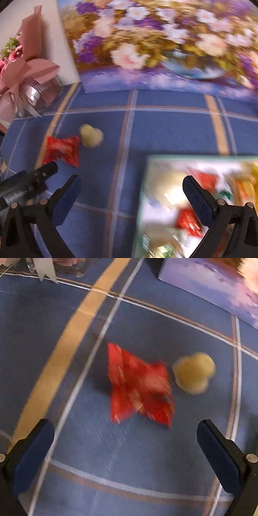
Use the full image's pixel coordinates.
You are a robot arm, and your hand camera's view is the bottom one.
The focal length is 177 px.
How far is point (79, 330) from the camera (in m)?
0.209
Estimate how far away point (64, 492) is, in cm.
13.9
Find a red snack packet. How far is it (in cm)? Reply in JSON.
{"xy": [140, 386], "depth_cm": 14.0}
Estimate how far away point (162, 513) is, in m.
0.141
